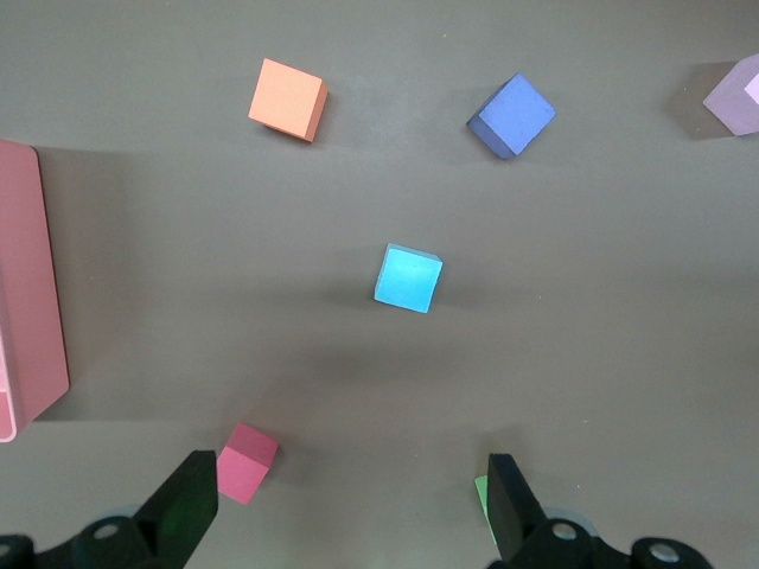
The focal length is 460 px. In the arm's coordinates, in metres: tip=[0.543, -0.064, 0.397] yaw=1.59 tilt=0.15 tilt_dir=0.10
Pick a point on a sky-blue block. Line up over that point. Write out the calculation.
Sky-blue block: pixel (409, 272)
Going straight down, the gripper lands at: (370, 262)
Offset right in the image ≈ 0.044 m
Offset up in the image ≈ -0.001 m
Image right, in the arm's axes = (cos(yaw), sin(yaw)) = (cos(1.59), sin(1.59)) = (-0.019, 1.000)
Image up, in the arm's axes = (-sin(yaw), cos(yaw)) = (-1.000, -0.019)
Move = offset right * image right + offset up * image up = 0.044 * (-0.019, 1.000) + (-0.001) * (-1.000, -0.019) = (0.000, 0.044) m
Goal = tip + move = (0.543, -0.064) + (0.000, 0.044) = (0.543, -0.020) m
Length of the move = sqrt(0.000^2 + 0.044^2) = 0.044 m
Lined up before moving (within 0.02 m)? 0.044 >= 0.02, so no
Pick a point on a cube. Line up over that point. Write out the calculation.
Cube: pixel (243, 462)
Going straight down, the gripper lands at: (370, 262)
Offset right in the image ≈ -0.156 m
Offset up in the image ≈ -0.228 m
Image right, in the arm's axes = (cos(yaw), sin(yaw)) = (cos(1.59), sin(1.59)) = (-0.019, 1.000)
Image up, in the arm's axes = (-sin(yaw), cos(yaw)) = (-1.000, -0.019)
Move = offset right * image right + offset up * image up = -0.156 * (-0.019, 1.000) + (-0.228) * (-1.000, -0.019) = (0.231, -0.152) m
Goal = tip + move = (0.543, -0.064) + (0.231, -0.152) = (0.774, -0.216) m
Length of the move = sqrt(0.231^2 + (-0.152)^2) = 0.277 m
Lined up before moving (within 0.02 m)? 0.277 >= 0.02, so no
